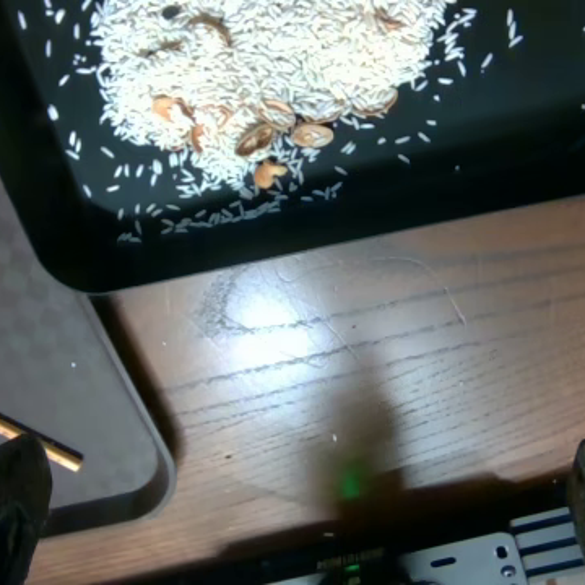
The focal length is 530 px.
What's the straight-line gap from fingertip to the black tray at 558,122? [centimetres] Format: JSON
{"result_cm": 21.8}

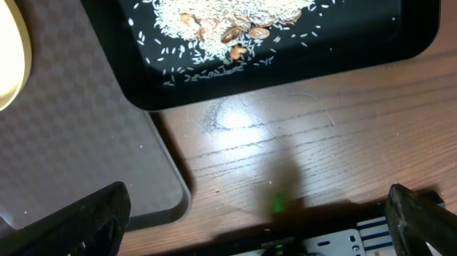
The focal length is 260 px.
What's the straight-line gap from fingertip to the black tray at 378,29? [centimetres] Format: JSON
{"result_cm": 21.7}

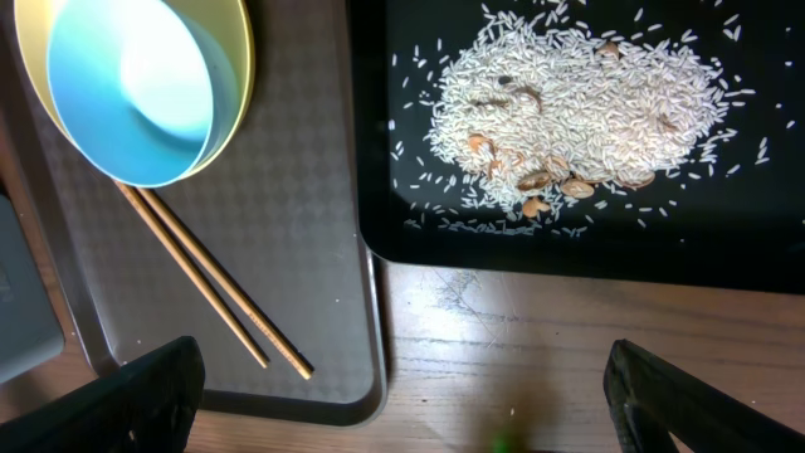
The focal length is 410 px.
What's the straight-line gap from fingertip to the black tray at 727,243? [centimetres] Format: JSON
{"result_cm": 24.6}

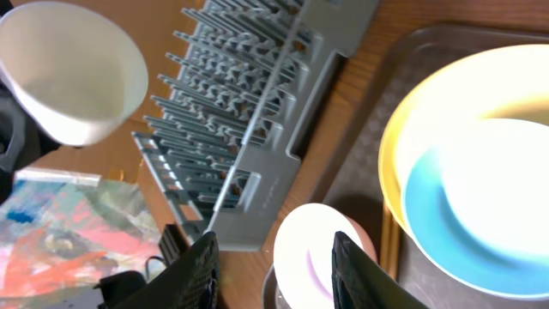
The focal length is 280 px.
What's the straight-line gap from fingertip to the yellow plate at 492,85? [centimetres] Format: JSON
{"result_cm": 24.8}

